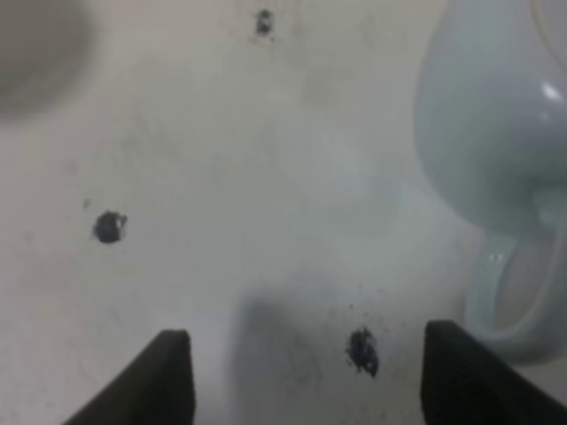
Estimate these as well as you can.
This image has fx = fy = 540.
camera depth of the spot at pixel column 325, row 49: 7.3 inches
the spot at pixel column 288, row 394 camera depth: 5.9 inches
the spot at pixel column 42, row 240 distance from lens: 6.4 inches
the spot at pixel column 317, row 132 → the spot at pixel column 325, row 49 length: 1.2 inches
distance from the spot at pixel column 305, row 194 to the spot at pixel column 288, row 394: 2.3 inches
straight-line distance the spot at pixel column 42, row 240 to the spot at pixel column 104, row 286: 0.9 inches
